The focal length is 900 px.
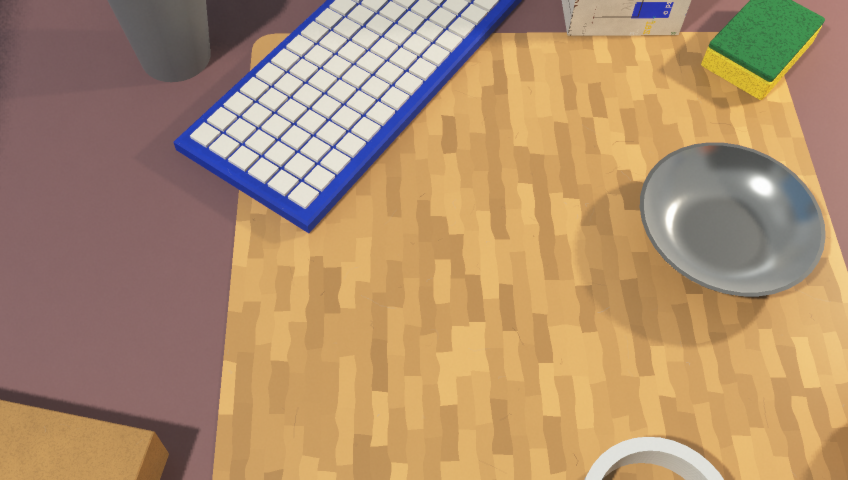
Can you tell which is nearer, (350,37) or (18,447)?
(18,447)

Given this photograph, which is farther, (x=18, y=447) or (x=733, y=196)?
(x=733, y=196)

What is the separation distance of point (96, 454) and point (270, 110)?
0.294 meters

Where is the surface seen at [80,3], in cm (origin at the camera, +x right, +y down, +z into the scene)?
(-29.6, -20.3, 77.5)

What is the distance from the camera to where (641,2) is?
73.9cm

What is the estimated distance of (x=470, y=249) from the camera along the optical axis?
65.4 centimetres

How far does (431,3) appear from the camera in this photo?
0.761 meters

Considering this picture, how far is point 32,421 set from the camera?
53.3 centimetres

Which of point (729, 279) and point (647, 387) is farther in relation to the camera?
point (729, 279)

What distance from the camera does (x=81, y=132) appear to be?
701 millimetres

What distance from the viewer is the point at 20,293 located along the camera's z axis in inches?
24.63

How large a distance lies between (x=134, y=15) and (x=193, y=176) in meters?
0.124

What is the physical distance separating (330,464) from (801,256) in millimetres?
358

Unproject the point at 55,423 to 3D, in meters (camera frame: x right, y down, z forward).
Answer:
(-0.218, 0.109, 0.533)

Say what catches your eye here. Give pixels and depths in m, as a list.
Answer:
- sponge (762,44): 0.731 m

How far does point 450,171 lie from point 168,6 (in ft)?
0.786

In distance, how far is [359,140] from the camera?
682mm

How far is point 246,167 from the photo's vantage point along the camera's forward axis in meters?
0.666
